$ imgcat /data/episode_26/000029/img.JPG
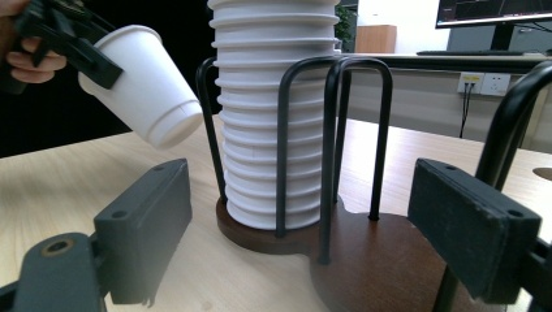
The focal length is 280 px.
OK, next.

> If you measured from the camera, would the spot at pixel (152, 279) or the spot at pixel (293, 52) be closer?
spot at pixel (152, 279)
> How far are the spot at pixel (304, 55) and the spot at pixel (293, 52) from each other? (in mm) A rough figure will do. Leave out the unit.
7
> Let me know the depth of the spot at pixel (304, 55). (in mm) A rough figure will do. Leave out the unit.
166
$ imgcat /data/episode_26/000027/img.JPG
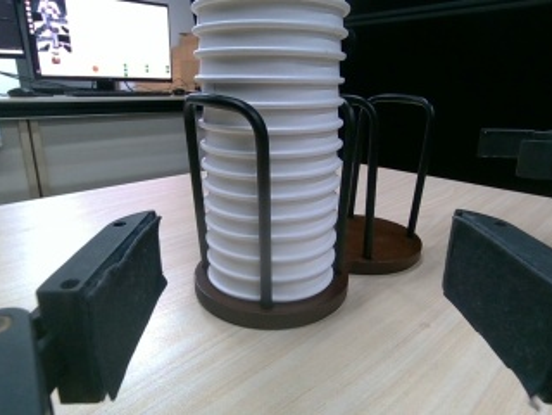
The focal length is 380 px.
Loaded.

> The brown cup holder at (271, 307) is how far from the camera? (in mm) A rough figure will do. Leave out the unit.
221
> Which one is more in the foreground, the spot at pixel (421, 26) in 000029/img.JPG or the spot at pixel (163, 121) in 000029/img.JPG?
spot at pixel (163, 121) in 000029/img.JPG
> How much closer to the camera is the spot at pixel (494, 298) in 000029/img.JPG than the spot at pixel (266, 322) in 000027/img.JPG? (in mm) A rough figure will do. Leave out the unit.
152
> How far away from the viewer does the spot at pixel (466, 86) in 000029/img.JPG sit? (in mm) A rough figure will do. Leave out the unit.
1209
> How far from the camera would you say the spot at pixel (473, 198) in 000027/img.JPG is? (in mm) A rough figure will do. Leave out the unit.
495
